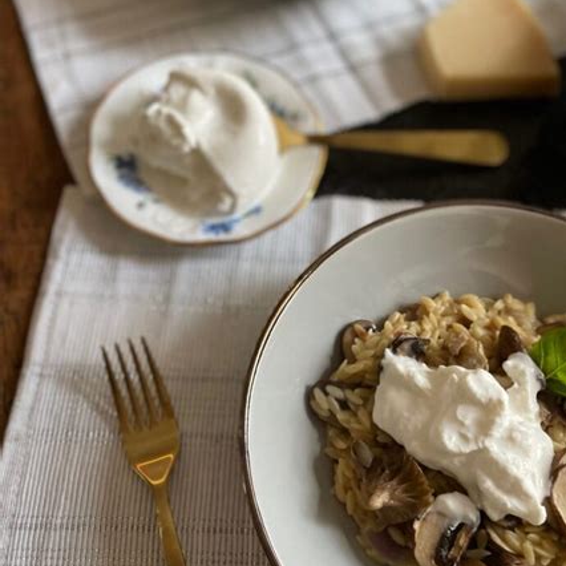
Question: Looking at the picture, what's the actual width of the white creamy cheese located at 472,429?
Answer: Best guess: 6.5cm.

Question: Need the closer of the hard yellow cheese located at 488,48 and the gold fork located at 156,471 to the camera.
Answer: the gold fork

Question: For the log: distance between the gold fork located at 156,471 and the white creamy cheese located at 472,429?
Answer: Looks like 16.0cm.

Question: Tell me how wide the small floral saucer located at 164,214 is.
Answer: Approximately 13.5cm.

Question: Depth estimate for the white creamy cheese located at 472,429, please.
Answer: Maybe 56.6cm.

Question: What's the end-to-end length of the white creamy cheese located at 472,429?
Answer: Around 9.4cm, longest side.

